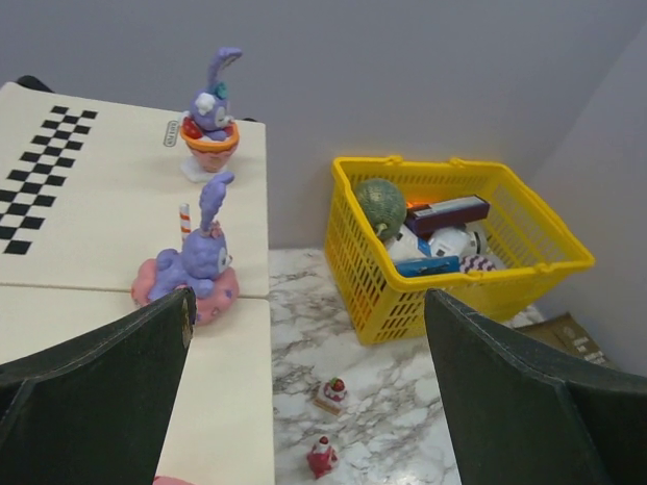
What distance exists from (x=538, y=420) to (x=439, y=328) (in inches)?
2.39

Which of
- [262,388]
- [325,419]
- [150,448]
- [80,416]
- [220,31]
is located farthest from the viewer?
[325,419]

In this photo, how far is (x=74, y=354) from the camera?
0.087m

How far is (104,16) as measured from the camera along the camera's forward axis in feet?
1.687

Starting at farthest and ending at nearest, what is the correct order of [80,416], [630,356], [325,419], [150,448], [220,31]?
[630,356] → [325,419] → [220,31] → [150,448] → [80,416]

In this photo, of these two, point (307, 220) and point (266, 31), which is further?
point (307, 220)

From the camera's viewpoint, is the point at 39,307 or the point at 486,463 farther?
the point at 39,307

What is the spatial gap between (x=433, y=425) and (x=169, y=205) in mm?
611

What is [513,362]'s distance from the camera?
0.258 ft

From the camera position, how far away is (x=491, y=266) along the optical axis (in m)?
0.865

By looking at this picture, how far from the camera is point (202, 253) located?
230 millimetres

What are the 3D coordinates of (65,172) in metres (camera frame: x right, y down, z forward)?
(-0.207, -0.056, 0.325)

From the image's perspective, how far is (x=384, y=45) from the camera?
2.172 ft

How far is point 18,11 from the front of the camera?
484mm

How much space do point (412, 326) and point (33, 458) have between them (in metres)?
0.748

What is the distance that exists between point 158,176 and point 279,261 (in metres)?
0.558

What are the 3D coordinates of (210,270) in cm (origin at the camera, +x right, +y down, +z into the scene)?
(-6.4, 1.6, 23.2)

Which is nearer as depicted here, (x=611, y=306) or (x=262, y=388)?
(x=262, y=388)

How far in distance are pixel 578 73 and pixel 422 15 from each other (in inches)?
16.23

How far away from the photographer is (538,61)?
78.0 centimetres

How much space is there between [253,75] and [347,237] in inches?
13.02

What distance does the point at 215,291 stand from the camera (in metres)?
0.241

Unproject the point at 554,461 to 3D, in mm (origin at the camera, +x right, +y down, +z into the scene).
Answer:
(38, 36, 65)
